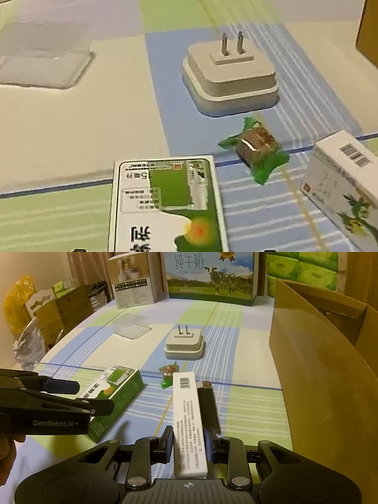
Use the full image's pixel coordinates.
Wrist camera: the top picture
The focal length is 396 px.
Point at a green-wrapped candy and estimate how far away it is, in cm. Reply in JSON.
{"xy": [253, 143], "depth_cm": 24.1}
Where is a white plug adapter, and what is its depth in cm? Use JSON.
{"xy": [230, 80], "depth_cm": 26.1}
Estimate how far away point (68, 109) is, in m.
0.282
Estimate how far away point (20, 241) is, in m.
0.205
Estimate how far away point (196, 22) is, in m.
0.372
